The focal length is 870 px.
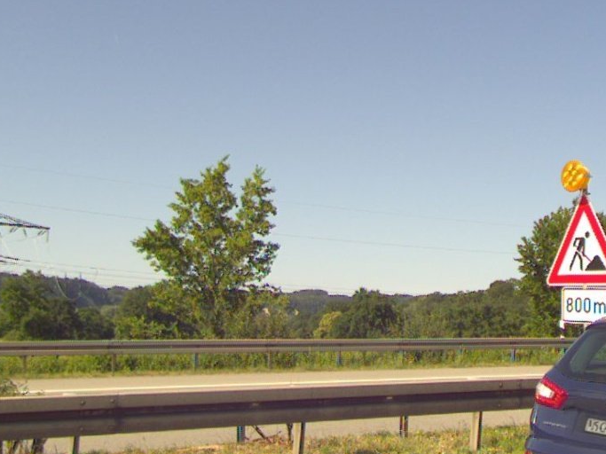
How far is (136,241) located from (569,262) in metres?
19.6

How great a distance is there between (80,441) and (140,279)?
1859 centimetres

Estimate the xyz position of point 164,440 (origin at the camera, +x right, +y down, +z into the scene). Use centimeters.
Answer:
(-144, 213, 896)

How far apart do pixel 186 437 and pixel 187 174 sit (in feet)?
67.6

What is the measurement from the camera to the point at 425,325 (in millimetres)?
28798

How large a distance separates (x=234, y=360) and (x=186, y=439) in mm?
12714

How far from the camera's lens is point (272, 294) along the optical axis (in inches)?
1046

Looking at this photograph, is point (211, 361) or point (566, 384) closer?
point (566, 384)

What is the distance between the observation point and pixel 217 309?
83.8 feet

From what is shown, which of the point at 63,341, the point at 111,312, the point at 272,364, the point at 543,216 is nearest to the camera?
the point at 63,341

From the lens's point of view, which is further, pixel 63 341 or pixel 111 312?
pixel 111 312

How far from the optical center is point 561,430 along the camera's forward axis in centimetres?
497

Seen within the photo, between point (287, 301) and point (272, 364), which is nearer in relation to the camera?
point (272, 364)

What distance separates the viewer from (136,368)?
19.4 metres

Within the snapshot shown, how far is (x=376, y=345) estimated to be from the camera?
27.8m

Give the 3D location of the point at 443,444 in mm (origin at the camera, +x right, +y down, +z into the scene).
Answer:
(1342, 1998, 8175)

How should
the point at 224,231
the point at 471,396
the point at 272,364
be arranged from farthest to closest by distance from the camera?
the point at 224,231, the point at 272,364, the point at 471,396

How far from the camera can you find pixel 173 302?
28.5m

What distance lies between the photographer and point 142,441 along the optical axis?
1028 centimetres

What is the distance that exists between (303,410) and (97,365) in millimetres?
13313

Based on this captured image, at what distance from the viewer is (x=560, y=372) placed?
514cm

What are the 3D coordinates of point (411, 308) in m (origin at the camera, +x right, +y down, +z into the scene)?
(3.48, 2.52, 27.90)

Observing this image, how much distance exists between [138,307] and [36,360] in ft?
24.8
